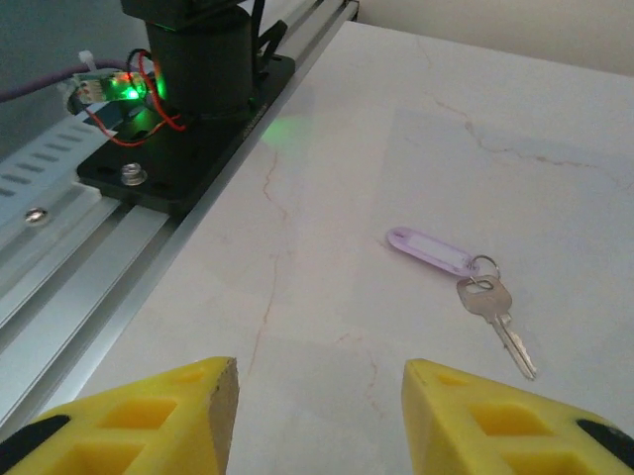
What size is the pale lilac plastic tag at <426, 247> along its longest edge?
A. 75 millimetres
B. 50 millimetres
B
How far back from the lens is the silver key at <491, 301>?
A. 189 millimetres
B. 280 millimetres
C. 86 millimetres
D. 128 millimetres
A
